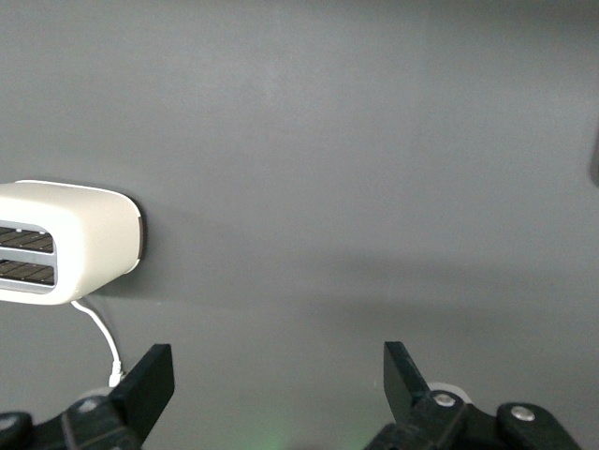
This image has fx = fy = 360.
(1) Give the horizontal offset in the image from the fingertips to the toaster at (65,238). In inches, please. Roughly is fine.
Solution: 11 left
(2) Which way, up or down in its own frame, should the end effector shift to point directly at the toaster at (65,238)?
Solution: up
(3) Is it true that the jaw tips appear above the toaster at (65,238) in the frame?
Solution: no
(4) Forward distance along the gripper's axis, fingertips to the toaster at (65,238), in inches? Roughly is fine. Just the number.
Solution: 10
